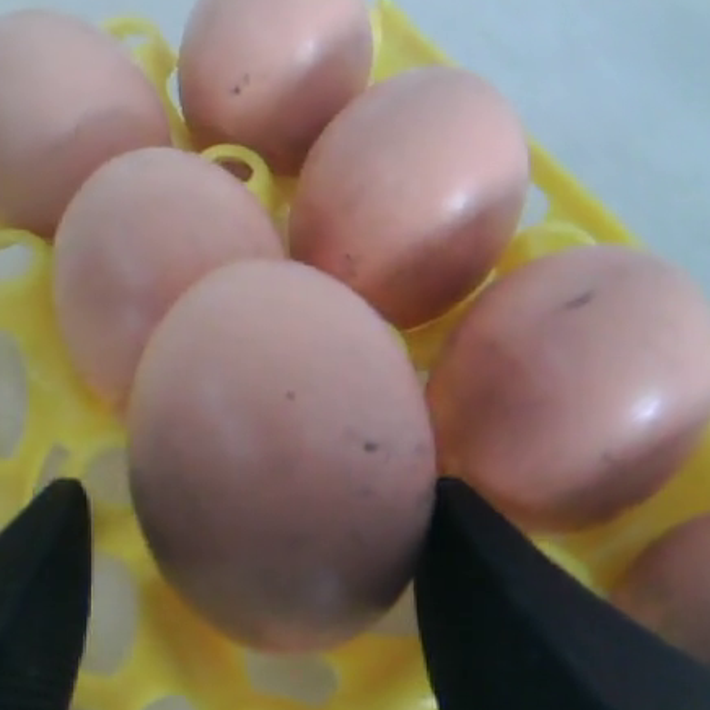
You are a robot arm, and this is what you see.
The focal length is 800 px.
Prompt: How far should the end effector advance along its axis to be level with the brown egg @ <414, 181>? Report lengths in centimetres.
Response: 3.3 centimetres

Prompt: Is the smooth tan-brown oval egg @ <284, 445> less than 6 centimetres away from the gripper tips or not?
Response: Yep

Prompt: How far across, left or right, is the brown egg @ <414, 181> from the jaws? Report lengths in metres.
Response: Right by 0.027 metres

